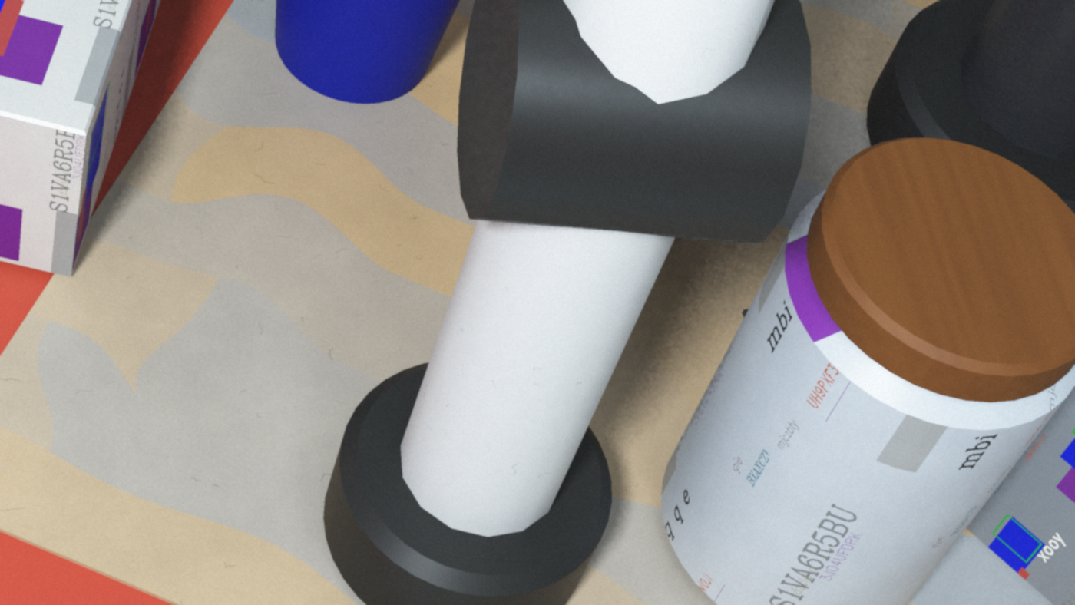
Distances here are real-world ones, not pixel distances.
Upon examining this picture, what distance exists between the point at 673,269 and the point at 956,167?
0.504 feet

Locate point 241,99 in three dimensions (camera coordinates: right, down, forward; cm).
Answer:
(-9.4, -6.5, 66.1)

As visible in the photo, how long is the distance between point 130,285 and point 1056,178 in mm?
299

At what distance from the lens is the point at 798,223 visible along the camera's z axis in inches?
20.63

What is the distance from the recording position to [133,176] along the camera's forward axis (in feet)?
2.072

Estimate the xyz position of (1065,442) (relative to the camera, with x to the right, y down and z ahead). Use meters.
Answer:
(0.147, 0.039, 0.580)

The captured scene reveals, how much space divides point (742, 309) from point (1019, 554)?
11.5cm

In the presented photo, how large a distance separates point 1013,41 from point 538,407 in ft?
0.827

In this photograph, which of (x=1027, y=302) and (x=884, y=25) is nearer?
(x=1027, y=302)

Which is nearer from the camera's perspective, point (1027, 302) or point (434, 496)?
point (1027, 302)

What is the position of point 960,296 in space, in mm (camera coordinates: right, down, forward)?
(101, -1, 496)

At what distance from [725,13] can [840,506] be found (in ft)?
0.559

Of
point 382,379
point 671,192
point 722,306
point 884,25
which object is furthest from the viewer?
point 884,25

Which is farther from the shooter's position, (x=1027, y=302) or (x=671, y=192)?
(x=1027, y=302)

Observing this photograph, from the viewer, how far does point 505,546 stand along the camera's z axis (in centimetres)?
54.2

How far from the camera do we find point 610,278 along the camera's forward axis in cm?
45.9

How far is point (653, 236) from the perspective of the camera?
0.451m

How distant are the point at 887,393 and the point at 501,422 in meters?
0.093

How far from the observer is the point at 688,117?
0.419m

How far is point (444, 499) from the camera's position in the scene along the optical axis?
1.754 ft

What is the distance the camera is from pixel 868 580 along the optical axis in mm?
555

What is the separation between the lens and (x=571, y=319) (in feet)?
1.538

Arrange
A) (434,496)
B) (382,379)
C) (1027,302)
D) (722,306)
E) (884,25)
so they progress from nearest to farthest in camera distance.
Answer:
(1027,302), (434,496), (382,379), (722,306), (884,25)
